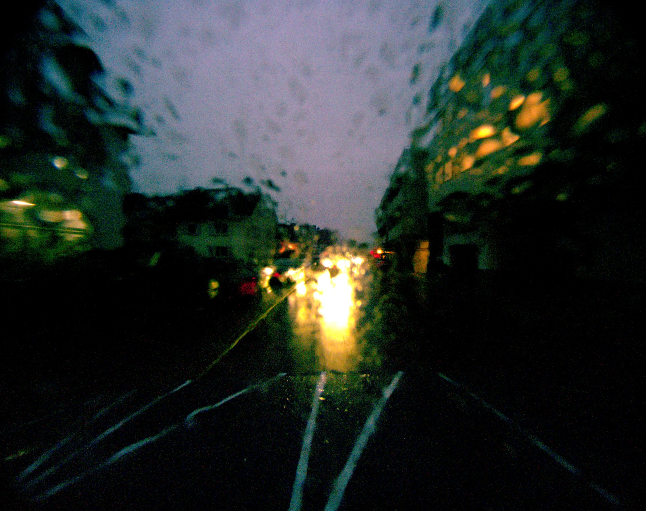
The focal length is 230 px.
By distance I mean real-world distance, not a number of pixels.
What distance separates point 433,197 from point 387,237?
60.3 feet

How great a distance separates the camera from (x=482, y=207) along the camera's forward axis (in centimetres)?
1040

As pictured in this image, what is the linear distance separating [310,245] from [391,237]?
80.2ft

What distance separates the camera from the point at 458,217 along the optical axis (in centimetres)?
1218

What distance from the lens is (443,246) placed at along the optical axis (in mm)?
14468

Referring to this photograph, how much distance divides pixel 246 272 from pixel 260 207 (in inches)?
871

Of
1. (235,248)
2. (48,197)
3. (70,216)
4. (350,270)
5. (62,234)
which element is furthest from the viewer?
(350,270)

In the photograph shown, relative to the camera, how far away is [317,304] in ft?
27.1

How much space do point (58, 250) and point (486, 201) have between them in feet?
62.0

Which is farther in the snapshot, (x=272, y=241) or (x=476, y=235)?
(x=272, y=241)

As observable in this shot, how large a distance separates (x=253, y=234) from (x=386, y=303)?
21.9 m

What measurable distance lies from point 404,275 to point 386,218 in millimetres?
13262

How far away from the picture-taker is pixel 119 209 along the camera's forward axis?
9.75 m

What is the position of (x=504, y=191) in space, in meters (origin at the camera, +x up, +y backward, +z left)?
(2.58, -8.89, -7.04)

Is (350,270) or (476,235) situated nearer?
(476,235)

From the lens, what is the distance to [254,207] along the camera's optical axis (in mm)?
24690

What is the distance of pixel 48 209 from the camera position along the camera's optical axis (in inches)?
281

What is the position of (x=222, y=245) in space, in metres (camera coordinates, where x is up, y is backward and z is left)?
(1.33, -24.30, 10.88)

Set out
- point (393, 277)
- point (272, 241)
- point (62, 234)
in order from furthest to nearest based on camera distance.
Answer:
point (272, 241) > point (393, 277) > point (62, 234)

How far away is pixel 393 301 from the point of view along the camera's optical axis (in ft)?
28.4

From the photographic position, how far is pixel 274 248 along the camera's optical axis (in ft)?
104

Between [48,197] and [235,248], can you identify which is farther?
[235,248]

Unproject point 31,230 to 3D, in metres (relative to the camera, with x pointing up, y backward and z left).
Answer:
(0.82, -6.89, 8.89)
